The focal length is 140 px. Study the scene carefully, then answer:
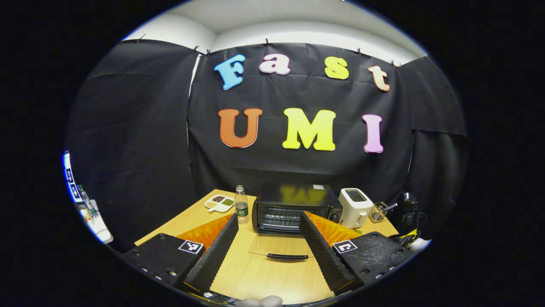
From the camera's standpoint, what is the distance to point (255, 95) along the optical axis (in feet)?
2.585

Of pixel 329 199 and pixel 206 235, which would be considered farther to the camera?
pixel 329 199

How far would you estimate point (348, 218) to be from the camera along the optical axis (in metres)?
0.446

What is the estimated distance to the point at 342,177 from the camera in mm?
770

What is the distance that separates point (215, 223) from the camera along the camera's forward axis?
0.361ft

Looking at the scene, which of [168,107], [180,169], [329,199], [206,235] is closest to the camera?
[206,235]

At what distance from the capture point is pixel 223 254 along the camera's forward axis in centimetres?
8.1

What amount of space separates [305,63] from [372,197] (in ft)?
3.841

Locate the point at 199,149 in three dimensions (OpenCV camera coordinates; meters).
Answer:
(-0.521, -0.060, 0.874)

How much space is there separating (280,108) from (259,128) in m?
0.190

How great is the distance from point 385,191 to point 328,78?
1.010 m

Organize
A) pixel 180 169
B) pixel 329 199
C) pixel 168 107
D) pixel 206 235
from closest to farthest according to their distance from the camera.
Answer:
pixel 206 235, pixel 329 199, pixel 168 107, pixel 180 169

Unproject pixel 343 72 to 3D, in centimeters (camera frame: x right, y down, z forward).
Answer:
(50.2, -67.6, 67.5)

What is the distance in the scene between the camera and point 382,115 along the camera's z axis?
66.2cm

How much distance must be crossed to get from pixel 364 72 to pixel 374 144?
62.8 cm

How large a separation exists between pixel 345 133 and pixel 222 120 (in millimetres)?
800

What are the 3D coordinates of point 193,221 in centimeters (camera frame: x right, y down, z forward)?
(-36.1, 33.8, 48.4)

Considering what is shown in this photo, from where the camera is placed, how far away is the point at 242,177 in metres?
0.869

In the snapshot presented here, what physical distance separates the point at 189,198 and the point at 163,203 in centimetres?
23.3

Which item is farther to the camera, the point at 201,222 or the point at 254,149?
the point at 254,149

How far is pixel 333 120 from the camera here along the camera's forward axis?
0.752 metres

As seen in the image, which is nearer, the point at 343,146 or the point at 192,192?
the point at 343,146

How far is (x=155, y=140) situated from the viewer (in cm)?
59.1
